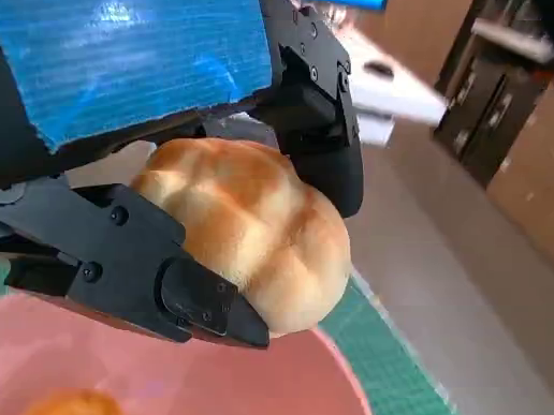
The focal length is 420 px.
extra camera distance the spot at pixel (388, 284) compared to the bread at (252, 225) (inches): 58.8
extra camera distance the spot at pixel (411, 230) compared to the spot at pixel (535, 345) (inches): 18.9
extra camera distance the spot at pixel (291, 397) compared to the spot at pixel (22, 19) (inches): 6.8
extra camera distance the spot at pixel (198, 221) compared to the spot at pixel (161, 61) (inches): 1.6
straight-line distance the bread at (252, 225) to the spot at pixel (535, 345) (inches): 69.0
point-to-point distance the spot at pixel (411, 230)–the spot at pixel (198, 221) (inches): 78.2
